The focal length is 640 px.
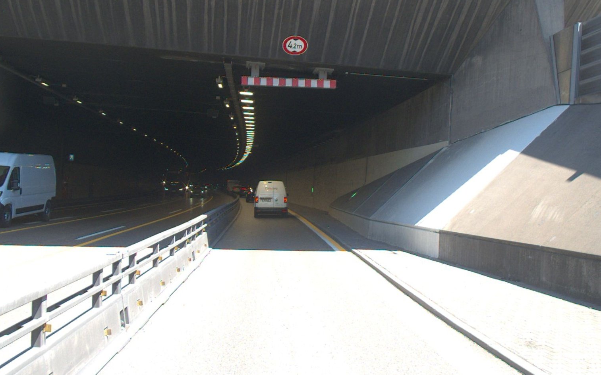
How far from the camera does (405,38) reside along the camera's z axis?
18666mm

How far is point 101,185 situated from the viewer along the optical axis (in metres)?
66.9

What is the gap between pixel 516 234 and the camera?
461 inches

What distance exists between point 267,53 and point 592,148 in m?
9.85

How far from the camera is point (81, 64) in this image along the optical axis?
21.7m

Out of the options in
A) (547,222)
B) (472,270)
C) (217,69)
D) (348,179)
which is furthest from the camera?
(348,179)

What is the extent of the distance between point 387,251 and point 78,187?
46.7 meters

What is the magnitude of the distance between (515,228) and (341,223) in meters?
14.9

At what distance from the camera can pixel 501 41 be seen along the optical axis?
17877mm

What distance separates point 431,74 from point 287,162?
49837mm

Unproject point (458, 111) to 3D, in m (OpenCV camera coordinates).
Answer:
(4.76, -2.17, 19.45)

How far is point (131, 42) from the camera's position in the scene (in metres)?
18.6

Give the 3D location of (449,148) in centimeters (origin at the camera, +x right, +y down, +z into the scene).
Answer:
(447, -111, 1936)

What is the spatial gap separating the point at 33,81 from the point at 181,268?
58.2 feet

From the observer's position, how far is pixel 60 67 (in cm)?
2270

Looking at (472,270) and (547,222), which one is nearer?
(547,222)

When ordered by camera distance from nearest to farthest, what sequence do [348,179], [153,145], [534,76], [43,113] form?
[534,76], [348,179], [43,113], [153,145]

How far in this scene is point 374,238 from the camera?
1917cm

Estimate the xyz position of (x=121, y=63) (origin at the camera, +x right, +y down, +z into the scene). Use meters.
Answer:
(-5.93, -3.93, 21.13)

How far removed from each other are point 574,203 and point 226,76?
13.9 meters

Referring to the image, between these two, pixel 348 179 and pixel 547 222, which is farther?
pixel 348 179

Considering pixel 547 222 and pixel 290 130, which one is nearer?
pixel 547 222

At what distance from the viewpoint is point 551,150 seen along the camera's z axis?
13.7 meters
